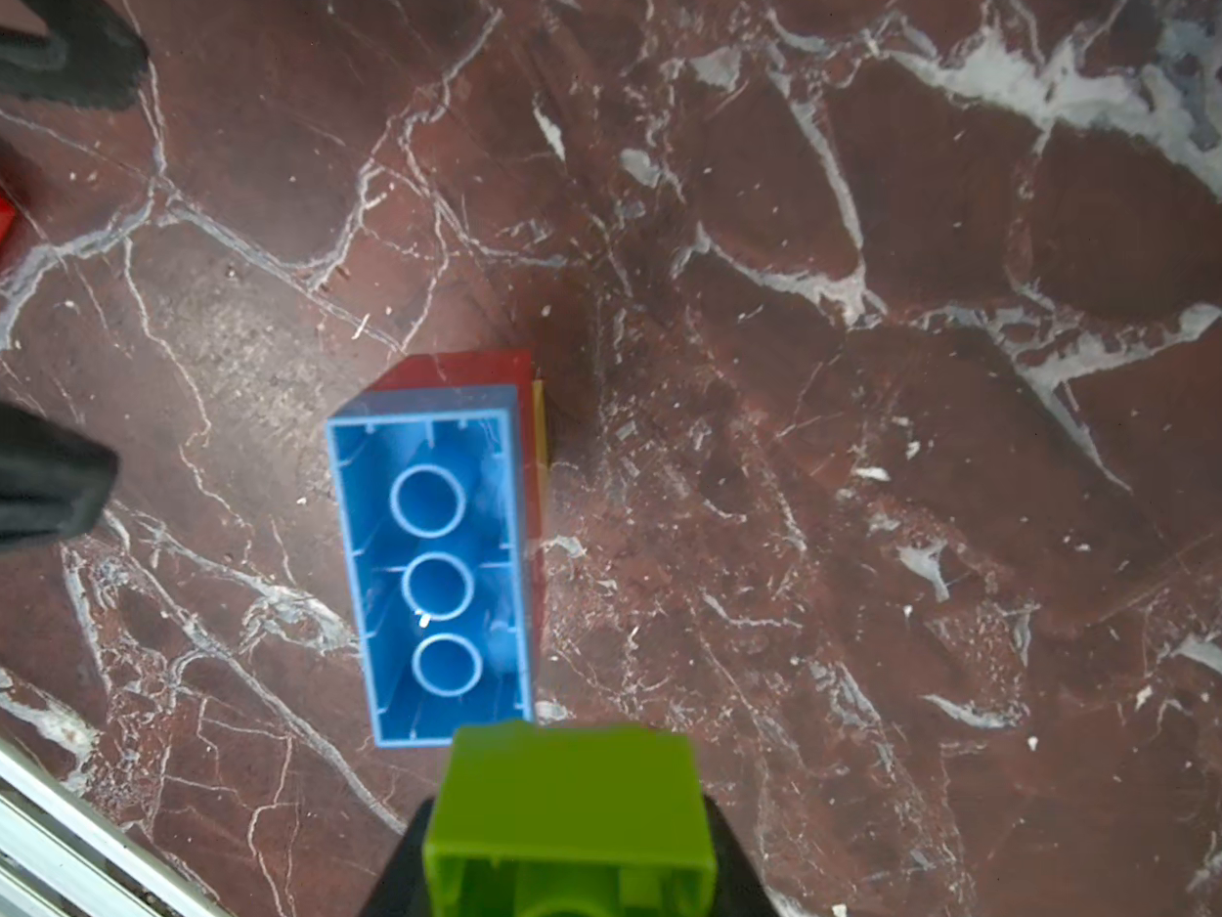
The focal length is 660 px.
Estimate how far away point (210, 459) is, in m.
0.223
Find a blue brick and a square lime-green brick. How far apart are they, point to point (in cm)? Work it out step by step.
Blue brick: pixel (424, 448), depth ≈ 12.1 cm
Square lime-green brick: pixel (568, 851), depth ≈ 7.1 cm
Offset in the image plane ≈ 4.8 cm
Depth offset = 12.1 - 7.1 = 5.0 cm
Distance = √(offset in the image plane² + depth offset²) = √(4.8² + 5.0²) = 6.9 cm
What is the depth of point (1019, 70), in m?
0.184
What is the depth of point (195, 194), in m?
0.198
